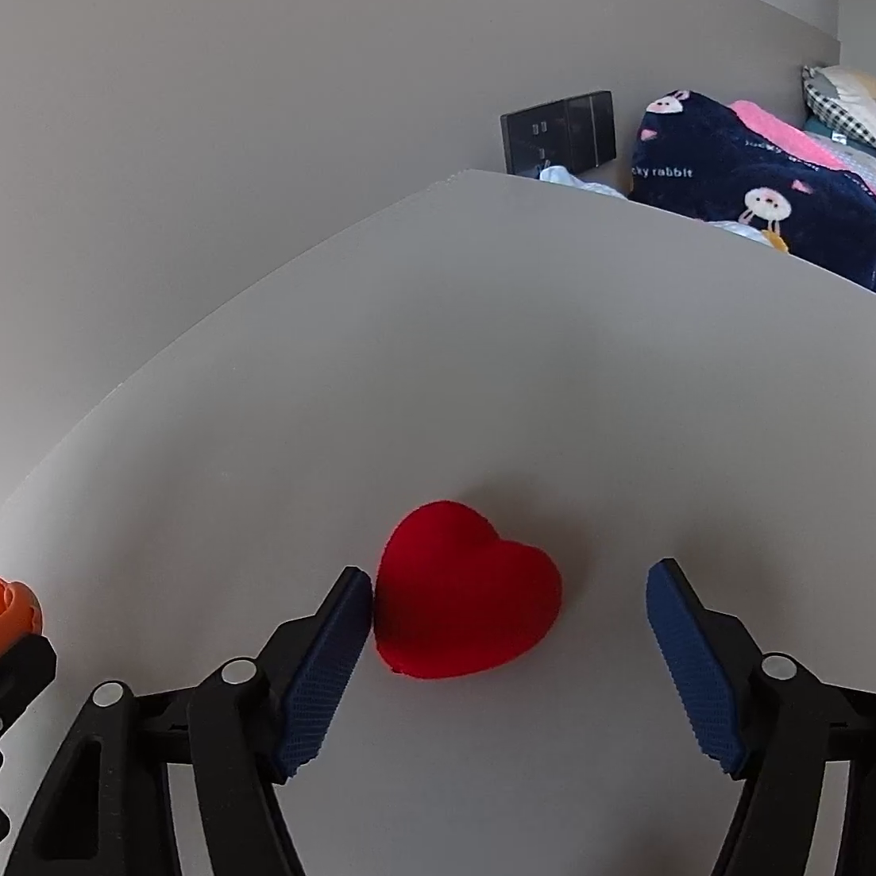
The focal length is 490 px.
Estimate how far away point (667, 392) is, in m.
0.176
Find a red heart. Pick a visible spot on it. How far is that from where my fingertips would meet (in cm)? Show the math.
Where the fingertips would meet: pixel (511, 583), depth ≈ 12.9 cm
Red heart: pixel (466, 600), depth ≈ 11.1 cm
Forward = object depth − fingertip depth = 11.1 − 12.9 = -1.8 cm
Right of the fingertips ≈ -1.1 cm
Down from the fingertips ≈ -0.1 cm
Straight-line distance = √(forward² + right² + down²) = √((-1.8)² + (-1.1)² + (-0.1)²) = 2.1 cm
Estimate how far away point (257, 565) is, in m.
0.146
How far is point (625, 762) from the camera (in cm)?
10.0
